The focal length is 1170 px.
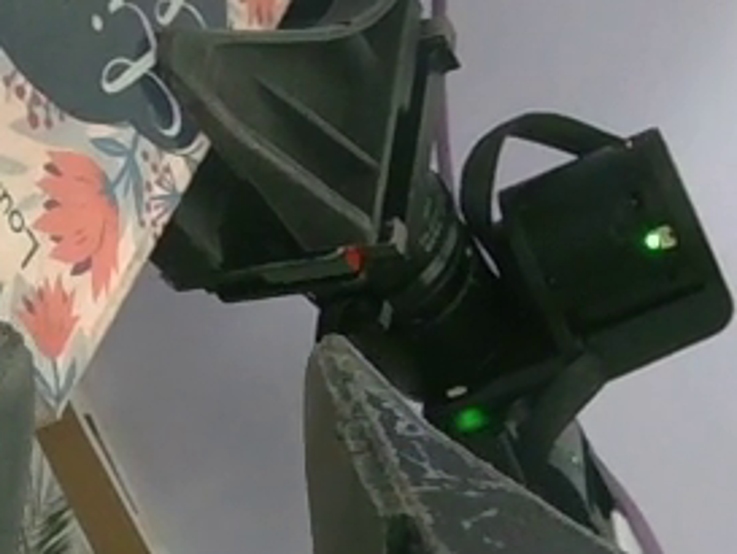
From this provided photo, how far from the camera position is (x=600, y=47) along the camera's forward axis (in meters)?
0.852

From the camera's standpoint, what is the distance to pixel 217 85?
282 mm

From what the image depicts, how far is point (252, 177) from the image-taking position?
296mm

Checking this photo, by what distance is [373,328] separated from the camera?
385 millimetres

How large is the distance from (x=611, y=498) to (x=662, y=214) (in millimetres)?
111

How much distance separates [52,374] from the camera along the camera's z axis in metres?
0.211

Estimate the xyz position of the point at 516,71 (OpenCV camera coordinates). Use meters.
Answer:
(0.106, -0.152, 0.871)

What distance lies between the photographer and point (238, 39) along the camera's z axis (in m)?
0.291

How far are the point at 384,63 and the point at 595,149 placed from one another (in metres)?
0.102

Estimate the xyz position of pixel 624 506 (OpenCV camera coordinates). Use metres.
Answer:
(0.094, 0.086, 0.460)

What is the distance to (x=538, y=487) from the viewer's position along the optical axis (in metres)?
0.387

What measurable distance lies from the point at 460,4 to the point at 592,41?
0.338 ft

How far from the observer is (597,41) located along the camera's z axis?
2.798 ft

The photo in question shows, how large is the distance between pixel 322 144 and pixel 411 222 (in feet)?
0.147

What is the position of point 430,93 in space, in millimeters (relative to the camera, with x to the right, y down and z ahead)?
(18, -56, 359)

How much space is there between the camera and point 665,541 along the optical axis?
2.757 ft
